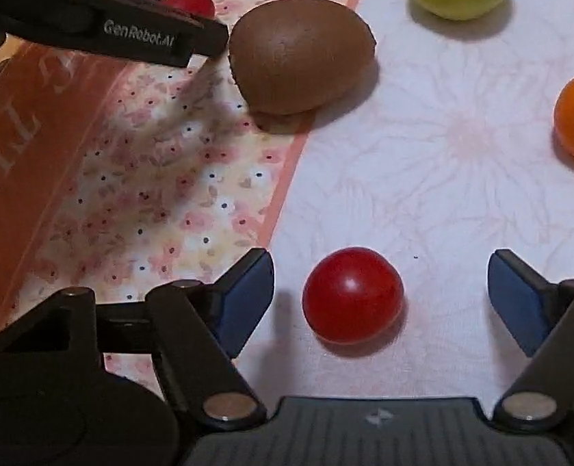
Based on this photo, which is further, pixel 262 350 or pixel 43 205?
pixel 43 205

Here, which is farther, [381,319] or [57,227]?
[57,227]

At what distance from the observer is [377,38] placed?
9.23 inches

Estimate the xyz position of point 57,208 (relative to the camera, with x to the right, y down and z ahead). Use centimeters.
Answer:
(-11.1, -0.7, 23.0)

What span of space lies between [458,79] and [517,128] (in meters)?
0.038

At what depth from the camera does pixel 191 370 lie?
7.5 centimetres

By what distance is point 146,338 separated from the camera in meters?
0.096

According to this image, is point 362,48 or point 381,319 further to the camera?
point 362,48

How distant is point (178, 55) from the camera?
0.579 feet

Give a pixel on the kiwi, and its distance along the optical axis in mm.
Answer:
[302, 56], 197 mm

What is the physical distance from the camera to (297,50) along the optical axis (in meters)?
0.197

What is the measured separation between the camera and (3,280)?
21.9cm

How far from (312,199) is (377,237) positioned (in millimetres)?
31

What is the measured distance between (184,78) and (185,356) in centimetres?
19.9

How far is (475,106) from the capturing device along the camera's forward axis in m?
0.205

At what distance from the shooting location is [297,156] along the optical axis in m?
0.214

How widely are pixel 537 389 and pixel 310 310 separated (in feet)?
0.352

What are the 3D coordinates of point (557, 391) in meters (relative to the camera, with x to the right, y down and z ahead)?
(0.035, 0.023, 0.061)
